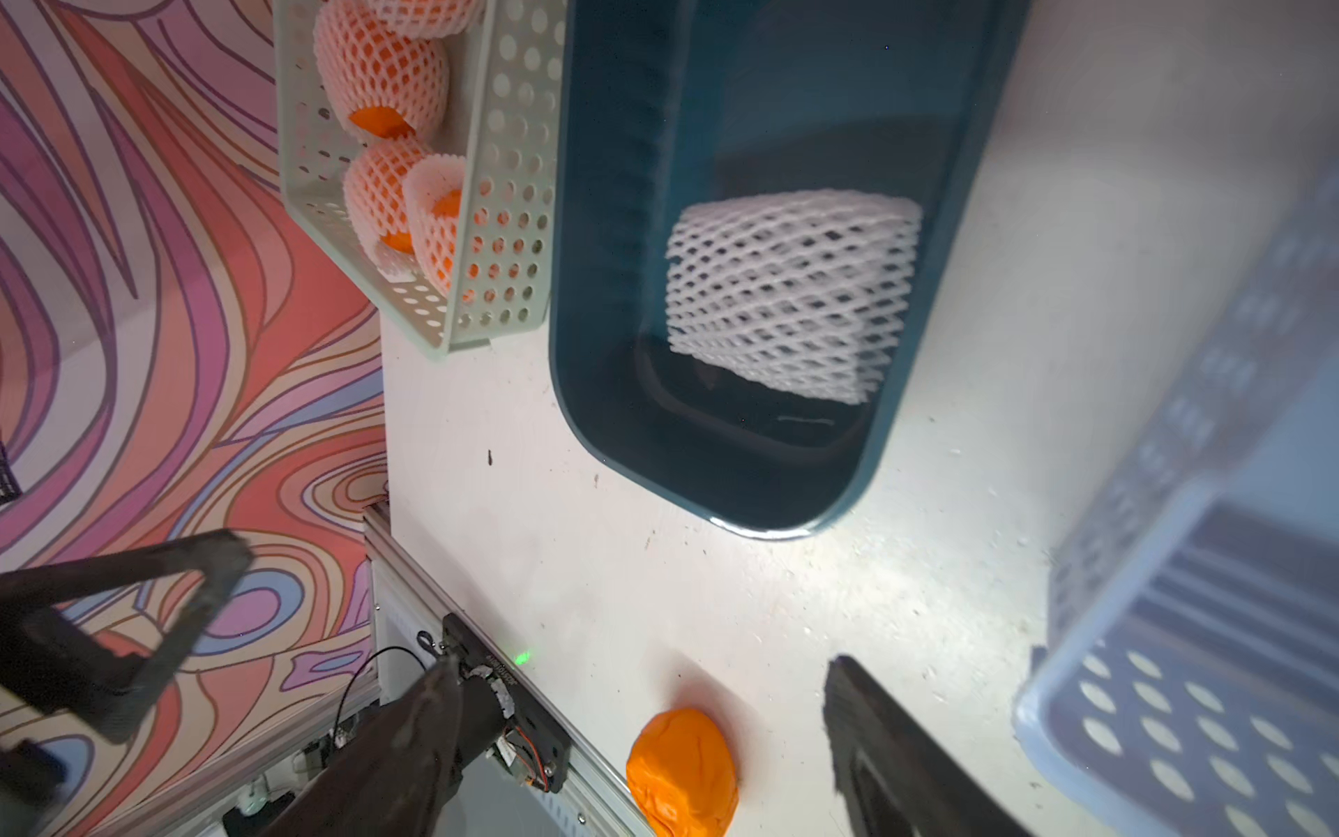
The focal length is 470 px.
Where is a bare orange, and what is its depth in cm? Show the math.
Location: (681, 773)
Edges: (625, 772), (738, 772)
Size in the image = 738 - 625 = 113 px
Real size: about 7.3 cm
Depth = focal length * real size / size in the image = 470 * 7.3 / 113 = 30.4 cm
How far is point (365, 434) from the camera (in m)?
0.611
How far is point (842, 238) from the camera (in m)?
0.171
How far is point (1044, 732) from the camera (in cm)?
12.9
